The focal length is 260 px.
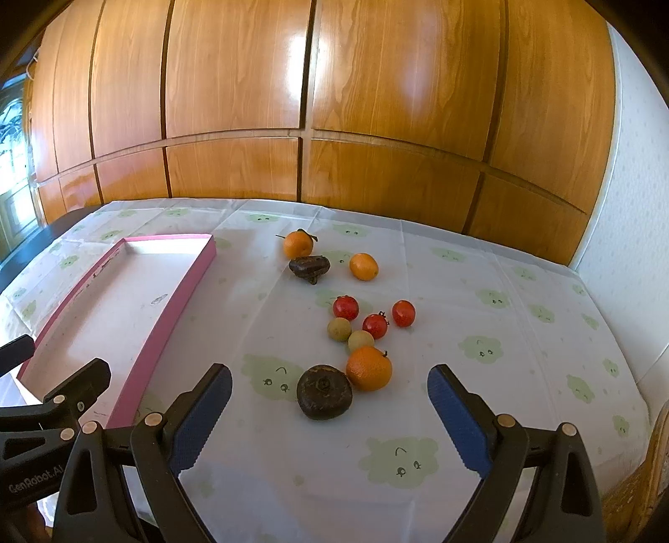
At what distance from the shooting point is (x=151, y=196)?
1.894 ft

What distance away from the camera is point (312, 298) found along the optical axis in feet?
0.990

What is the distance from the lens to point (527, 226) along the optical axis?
0.468 metres

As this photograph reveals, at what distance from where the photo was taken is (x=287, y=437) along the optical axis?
172mm

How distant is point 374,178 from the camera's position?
49.0cm

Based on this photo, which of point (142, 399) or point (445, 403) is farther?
point (142, 399)

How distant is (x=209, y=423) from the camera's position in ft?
0.269

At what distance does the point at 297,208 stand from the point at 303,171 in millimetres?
88

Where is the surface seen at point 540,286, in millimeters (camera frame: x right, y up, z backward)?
(416, 11, -382)

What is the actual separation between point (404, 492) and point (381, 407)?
7.8cm

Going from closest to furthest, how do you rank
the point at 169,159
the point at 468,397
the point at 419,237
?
1. the point at 468,397
2. the point at 419,237
3. the point at 169,159

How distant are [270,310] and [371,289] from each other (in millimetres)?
129

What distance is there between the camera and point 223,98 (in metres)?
0.408

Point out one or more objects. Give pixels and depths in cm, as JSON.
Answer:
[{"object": "dark wrinkled fruit", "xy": [309, 265], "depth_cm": 30.8}, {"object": "orange", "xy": [368, 368], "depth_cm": 19.8}, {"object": "white tablecloth", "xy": [480, 292], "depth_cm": 34.5}, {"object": "dark round fruit", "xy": [324, 390], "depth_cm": 18.5}, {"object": "box", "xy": [117, 309], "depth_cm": 24.1}]

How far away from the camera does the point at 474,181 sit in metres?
0.447

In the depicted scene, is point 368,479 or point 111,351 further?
point 111,351

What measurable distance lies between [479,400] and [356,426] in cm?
13.2

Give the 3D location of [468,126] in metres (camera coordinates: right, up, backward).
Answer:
(0.276, 0.329, -0.379)
